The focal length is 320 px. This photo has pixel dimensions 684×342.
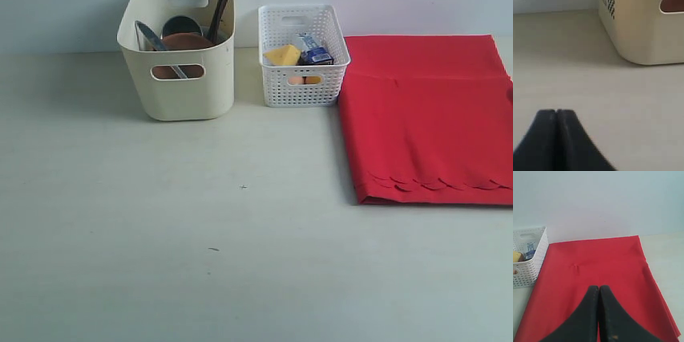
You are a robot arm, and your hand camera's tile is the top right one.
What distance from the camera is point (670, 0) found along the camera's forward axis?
0.46m

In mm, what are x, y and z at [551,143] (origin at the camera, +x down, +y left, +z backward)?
(16, 13, -93)

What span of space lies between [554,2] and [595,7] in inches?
3.60

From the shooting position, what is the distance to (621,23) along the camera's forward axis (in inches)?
19.60

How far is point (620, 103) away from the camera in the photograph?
439 mm

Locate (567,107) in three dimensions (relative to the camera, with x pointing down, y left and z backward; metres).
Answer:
(0.029, 0.041, -0.429)

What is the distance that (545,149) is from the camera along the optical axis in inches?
3.47

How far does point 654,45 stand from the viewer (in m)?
0.48

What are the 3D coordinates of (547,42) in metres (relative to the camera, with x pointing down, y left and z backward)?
(-0.075, 0.089, -0.566)

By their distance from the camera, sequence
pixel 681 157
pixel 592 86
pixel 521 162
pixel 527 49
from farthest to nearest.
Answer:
pixel 527 49 → pixel 592 86 → pixel 681 157 → pixel 521 162

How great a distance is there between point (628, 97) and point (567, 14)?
0.29 meters

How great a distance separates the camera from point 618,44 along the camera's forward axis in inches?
20.54

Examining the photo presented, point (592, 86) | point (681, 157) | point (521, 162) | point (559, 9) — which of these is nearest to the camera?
point (521, 162)

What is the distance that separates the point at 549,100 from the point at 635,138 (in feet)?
0.41

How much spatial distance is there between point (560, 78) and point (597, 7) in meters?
0.27

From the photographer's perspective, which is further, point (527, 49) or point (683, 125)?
point (527, 49)

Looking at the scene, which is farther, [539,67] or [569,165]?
[539,67]

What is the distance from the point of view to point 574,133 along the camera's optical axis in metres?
0.10

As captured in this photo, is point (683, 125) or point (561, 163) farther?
point (683, 125)

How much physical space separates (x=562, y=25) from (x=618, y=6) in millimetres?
168

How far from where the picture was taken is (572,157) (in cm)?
8.5

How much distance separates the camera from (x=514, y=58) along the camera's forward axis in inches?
20.46

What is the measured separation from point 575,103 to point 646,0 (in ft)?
0.55
